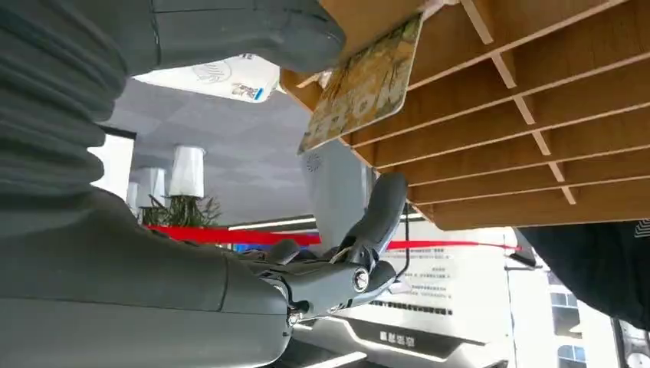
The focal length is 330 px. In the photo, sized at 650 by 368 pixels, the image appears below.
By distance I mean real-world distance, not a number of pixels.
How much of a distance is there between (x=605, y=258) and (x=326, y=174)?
0.963 m

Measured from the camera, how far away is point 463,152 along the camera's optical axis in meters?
0.211

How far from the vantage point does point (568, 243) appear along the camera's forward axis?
61.5 centimetres

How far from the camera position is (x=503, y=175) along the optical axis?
0.212m

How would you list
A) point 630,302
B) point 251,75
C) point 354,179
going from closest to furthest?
point 251,75
point 630,302
point 354,179

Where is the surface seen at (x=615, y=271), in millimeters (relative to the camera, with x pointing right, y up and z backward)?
(523, -153, -594)

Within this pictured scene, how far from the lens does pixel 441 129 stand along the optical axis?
0.196 meters

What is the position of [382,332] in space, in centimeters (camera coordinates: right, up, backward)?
(100.3, -260.3, -588.7)

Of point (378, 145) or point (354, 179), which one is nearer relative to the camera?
point (378, 145)

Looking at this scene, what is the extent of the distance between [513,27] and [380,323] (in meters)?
6.413

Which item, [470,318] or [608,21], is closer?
[608,21]

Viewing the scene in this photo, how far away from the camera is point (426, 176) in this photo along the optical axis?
0.226 metres

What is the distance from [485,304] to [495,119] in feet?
18.076

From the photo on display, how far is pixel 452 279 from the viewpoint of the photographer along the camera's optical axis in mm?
5183

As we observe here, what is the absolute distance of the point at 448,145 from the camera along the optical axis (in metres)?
0.191

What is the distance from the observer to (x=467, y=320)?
194.58 inches

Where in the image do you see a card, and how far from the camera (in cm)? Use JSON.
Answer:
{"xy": [362, 86], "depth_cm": 13.2}

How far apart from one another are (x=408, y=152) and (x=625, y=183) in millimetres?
123
